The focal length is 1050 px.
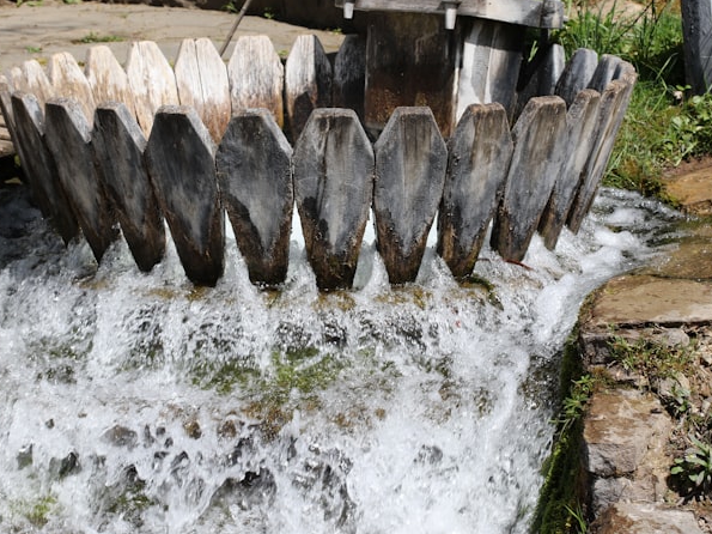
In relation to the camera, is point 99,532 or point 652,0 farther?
point 652,0

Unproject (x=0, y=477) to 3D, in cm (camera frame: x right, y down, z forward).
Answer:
(-98, 58, 293)

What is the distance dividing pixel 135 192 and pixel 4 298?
0.65 metres

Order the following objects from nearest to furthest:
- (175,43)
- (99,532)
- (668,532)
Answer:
(668,532), (99,532), (175,43)

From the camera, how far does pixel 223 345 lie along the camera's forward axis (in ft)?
9.95

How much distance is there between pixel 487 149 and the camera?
302 cm

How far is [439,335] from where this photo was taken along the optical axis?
9.99 feet

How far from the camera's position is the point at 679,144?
4366 millimetres

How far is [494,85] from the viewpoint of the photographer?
383cm

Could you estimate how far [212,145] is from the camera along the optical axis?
2.94m

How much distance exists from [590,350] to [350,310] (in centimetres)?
73

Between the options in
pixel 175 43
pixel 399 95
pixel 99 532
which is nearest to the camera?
pixel 99 532

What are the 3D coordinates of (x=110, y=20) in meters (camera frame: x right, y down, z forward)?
(-1.76, -1.76, 7.47)

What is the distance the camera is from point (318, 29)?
7010 millimetres

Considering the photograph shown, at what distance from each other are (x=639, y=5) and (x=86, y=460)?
4.08 m

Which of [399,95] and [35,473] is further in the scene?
[399,95]

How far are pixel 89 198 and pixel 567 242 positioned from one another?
1568mm

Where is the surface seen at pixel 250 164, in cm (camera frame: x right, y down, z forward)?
(-30, -29, 294)

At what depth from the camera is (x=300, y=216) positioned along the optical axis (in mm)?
3089

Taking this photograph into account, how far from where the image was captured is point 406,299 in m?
3.14

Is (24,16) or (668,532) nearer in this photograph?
(668,532)

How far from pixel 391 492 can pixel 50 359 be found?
111 centimetres

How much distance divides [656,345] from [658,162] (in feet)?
5.97
